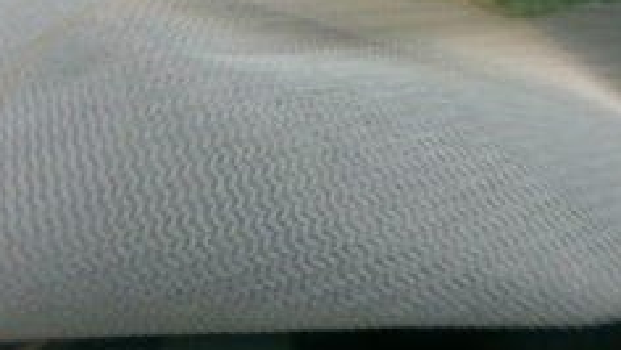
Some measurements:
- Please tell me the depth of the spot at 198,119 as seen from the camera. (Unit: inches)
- Approximately 3.1 inches.
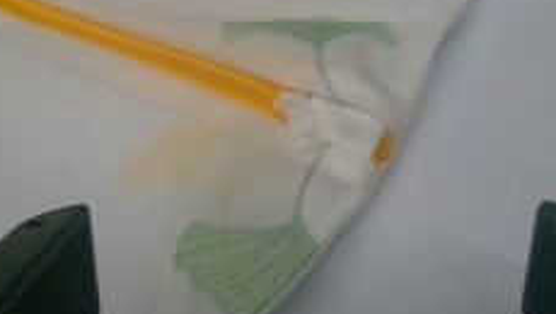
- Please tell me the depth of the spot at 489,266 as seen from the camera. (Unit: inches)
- Approximately 5.9 inches.
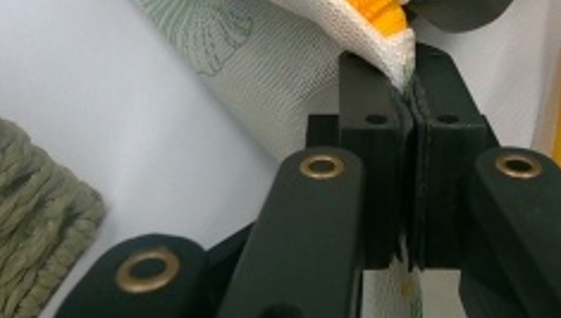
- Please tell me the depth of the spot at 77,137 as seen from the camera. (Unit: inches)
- Approximately 6.0 inches.
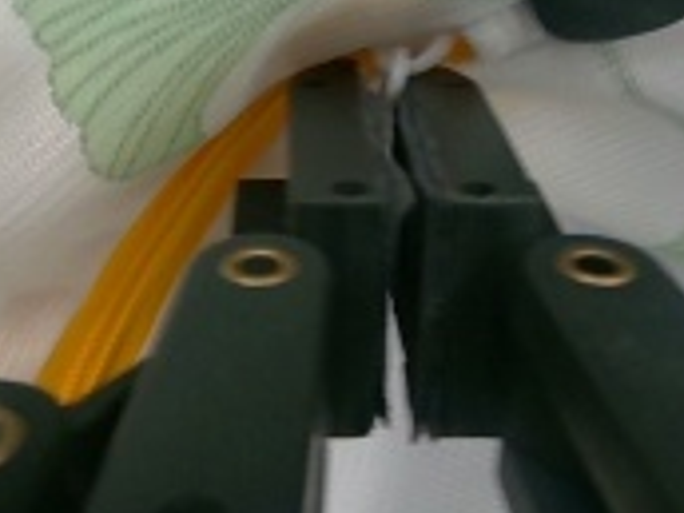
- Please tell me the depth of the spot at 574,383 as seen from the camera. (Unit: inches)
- Approximately 2.6 inches.
